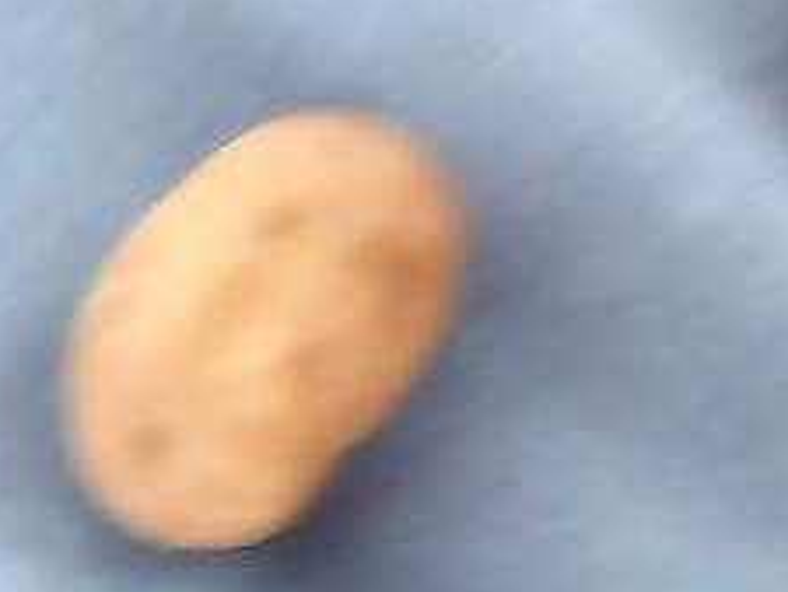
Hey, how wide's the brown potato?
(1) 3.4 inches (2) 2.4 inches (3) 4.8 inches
2
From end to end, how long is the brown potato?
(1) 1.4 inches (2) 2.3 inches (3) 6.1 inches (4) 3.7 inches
4
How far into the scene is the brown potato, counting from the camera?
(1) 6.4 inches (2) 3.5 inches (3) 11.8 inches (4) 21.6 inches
3
